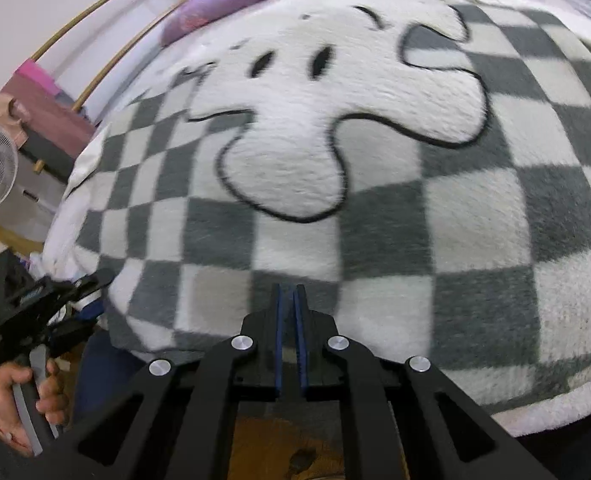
In this picture, how far from the camera is the point at (x=200, y=214)? -> 162 mm
what's the gap in depth from the point at (x=191, y=287) to the point at (x=162, y=106) -> 81 mm
The point at (x=377, y=141) — depth? -> 129 mm
Which of the point at (x=464, y=234) and the point at (x=392, y=156) is at the greater distance from the camera? -> the point at (x=392, y=156)
